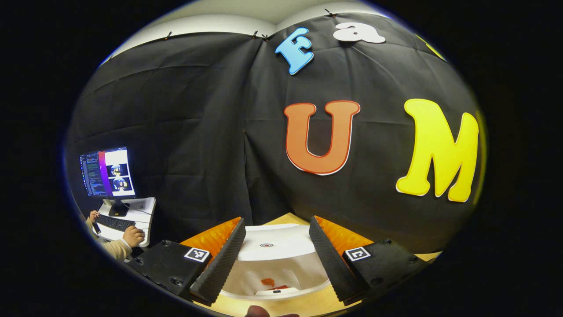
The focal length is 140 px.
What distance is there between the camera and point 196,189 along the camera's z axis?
2.250 ft

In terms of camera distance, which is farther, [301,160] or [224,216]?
[224,216]

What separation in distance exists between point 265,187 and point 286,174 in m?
0.220

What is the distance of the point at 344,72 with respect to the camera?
36.4 centimetres

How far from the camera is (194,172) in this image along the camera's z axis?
0.661 m

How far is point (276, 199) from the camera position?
0.740 meters

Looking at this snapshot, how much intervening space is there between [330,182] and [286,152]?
0.219 m

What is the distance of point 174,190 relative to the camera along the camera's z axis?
0.620m

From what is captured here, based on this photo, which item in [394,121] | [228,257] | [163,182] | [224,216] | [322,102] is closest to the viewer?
[228,257]

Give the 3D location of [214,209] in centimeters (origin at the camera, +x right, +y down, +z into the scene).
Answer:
(-40.6, 32.3, 75.3)

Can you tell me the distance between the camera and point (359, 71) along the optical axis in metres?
0.324

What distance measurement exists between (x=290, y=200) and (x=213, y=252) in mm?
570

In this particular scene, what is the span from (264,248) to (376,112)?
446 millimetres

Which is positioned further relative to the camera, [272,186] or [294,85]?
[272,186]

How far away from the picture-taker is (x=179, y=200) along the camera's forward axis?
2.111 ft

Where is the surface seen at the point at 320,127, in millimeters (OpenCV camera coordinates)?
(138, -138, 457)

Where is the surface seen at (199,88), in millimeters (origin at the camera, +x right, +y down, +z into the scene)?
(-431, -443, 554)

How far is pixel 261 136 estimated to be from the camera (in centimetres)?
66.2

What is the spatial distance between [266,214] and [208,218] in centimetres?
37.7

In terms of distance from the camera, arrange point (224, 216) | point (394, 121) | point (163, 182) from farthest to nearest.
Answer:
point (224, 216), point (163, 182), point (394, 121)

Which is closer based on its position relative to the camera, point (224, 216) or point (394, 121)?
point (394, 121)

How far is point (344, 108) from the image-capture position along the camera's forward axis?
1.272ft

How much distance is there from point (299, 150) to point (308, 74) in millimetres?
369
